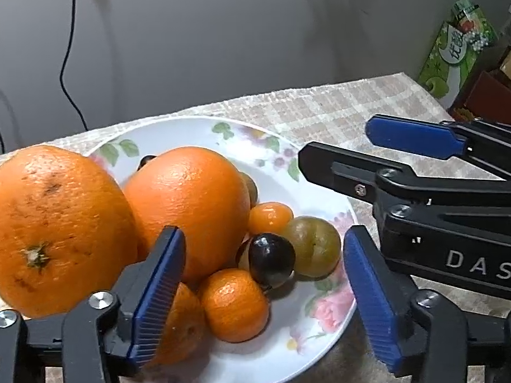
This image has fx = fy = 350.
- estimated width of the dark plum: 2.2 centimetres
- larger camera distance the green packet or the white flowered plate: The green packet
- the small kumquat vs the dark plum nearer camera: The dark plum
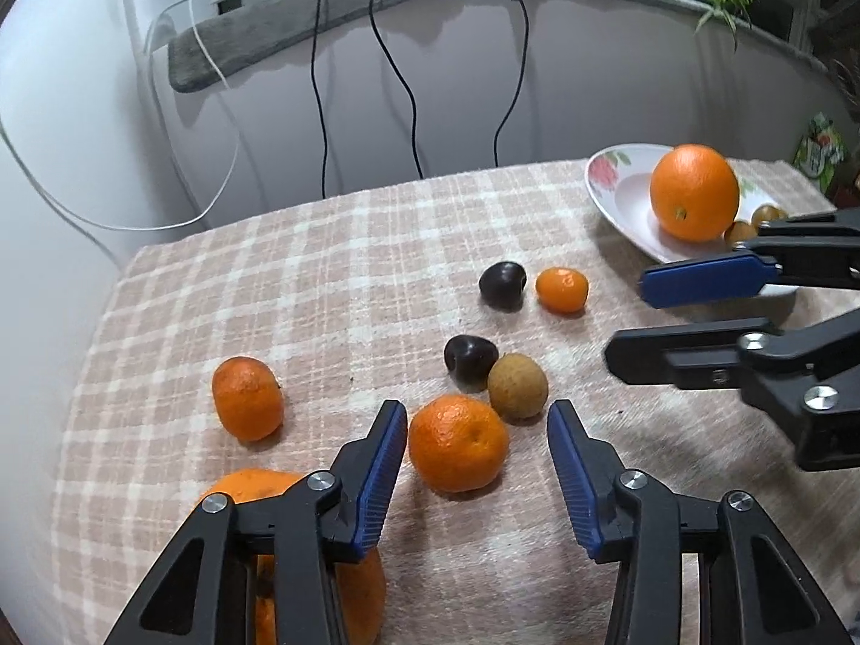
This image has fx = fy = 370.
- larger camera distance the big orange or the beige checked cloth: The beige checked cloth
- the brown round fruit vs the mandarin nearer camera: The mandarin
